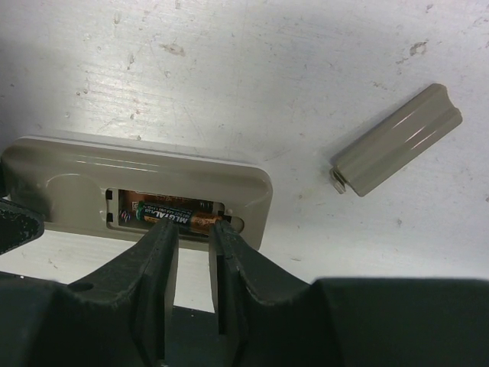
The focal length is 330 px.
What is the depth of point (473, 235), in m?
0.18
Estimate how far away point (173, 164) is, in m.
0.15
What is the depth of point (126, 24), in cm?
14.2
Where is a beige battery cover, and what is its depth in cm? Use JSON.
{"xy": [427, 118], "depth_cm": 14.6}
